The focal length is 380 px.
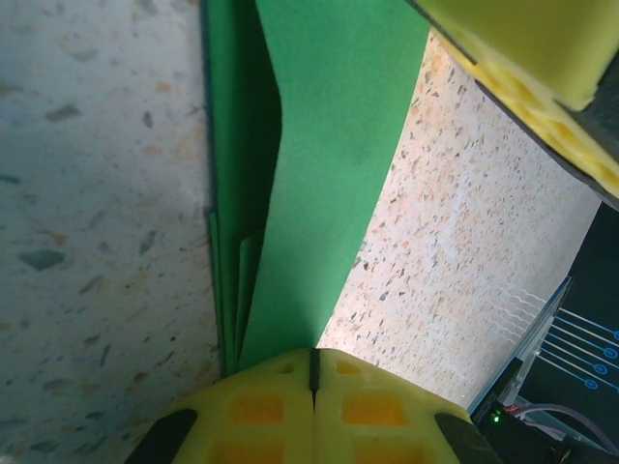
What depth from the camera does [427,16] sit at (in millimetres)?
67

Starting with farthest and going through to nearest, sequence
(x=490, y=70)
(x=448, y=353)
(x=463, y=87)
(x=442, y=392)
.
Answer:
(x=442, y=392) > (x=448, y=353) > (x=463, y=87) > (x=490, y=70)

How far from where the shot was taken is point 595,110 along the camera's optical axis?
0.166 feet

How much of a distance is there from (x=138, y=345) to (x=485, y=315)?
230 millimetres

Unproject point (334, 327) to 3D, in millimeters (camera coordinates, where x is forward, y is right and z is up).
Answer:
(104, 7, -26)

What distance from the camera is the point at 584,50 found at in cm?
4.8

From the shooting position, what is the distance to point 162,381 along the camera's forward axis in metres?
0.067

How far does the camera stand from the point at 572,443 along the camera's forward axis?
0.358m

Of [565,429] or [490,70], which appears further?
[565,429]

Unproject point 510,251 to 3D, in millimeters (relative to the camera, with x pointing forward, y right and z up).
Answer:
(218, 117, -12)

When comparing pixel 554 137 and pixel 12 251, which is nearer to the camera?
pixel 12 251

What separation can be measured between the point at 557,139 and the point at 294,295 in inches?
2.40

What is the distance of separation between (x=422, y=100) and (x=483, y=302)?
0.167m

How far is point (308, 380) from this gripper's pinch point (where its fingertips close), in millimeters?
21

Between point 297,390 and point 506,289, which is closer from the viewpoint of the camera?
point 297,390

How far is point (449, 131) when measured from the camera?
107 millimetres

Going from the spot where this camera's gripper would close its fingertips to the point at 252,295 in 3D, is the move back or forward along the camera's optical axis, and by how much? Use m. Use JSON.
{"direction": "back", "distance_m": 0.022}

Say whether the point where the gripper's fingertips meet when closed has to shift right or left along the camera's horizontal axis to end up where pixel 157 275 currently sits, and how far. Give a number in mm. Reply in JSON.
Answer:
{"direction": "left", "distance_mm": 25}

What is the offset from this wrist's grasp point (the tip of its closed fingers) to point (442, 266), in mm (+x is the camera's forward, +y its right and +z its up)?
(53, 51, 21)

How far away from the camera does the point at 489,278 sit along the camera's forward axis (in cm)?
21.0

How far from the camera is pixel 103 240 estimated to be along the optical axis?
0.162 ft

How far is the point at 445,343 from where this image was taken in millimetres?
196

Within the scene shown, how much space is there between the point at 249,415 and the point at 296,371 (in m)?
0.013

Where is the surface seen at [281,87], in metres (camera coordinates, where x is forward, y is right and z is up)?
(0.057, -0.004, 0.022)

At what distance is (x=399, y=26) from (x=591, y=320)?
694 mm

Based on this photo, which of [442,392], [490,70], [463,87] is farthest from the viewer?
[442,392]
